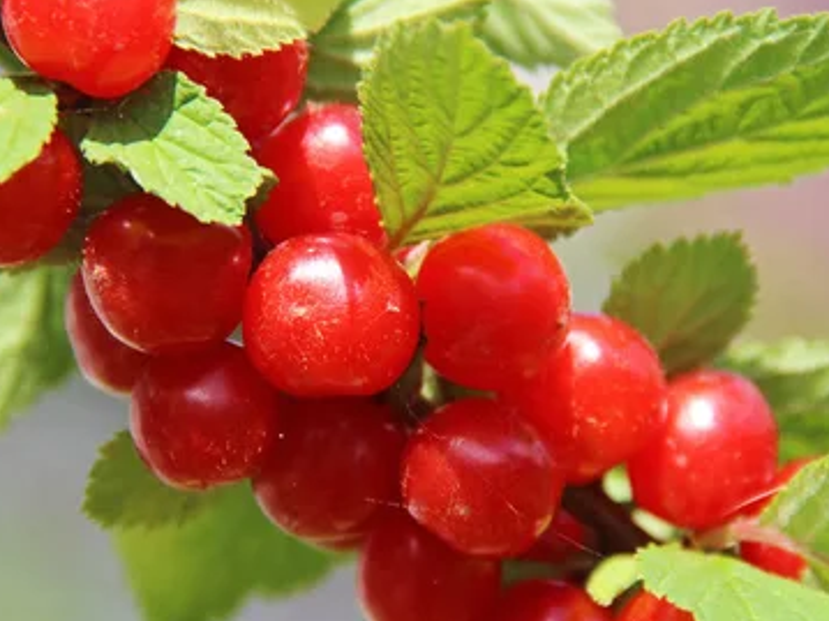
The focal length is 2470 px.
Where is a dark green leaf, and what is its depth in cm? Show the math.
Location: (686, 296)
Opposite edges: (626, 322), (753, 268)
Span in pixels = √((753 - 626)² + (322 - 268)²) = 138 px
Real span ≈ 1.1 cm
Distance = focal length · real span / span in pixels = 2470 · 1.1 / 138 = 19.7 cm
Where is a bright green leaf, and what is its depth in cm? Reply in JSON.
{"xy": [749, 105], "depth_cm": 17.4}
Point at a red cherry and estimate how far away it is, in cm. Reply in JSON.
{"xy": [91, 10], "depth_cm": 16.0}
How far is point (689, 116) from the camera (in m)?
0.176
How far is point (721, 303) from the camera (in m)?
0.192
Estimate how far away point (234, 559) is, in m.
0.210
